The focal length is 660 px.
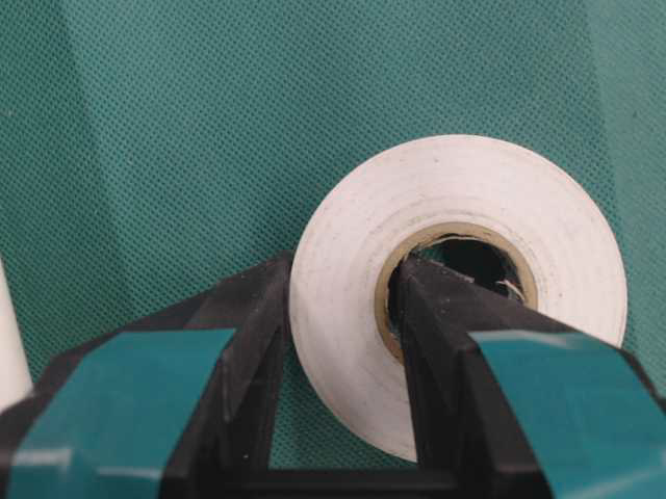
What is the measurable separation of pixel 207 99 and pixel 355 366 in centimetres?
7.7

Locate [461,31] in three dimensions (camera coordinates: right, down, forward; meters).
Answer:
(0.035, -0.053, 0.165)

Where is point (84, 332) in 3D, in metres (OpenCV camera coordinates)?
(-0.062, 0.023, 0.173)

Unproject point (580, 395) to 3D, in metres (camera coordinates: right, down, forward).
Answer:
(0.031, 0.018, 0.079)

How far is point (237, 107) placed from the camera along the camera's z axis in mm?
169

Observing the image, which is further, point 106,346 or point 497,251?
point 497,251

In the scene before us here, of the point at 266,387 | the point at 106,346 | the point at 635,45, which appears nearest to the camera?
the point at 106,346

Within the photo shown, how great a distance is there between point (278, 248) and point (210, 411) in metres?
0.084

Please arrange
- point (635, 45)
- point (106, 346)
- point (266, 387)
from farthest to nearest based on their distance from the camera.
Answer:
point (635, 45), point (266, 387), point (106, 346)

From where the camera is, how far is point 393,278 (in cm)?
15.7

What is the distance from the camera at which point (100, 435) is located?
0.238ft

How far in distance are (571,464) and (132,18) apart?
15.0 cm

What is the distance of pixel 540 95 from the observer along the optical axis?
0.538ft

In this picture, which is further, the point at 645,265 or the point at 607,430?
the point at 645,265

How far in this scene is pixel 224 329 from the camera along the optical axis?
106 mm

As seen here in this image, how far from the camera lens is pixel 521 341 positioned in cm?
9.5

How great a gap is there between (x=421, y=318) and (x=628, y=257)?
0.069 metres

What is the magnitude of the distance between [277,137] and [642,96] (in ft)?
0.299

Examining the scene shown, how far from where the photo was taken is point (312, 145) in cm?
16.8

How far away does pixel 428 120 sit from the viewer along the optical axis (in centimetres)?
16.6

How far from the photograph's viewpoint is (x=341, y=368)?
0.150 meters

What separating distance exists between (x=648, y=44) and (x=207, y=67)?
0.361 feet

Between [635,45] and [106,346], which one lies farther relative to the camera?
[635,45]
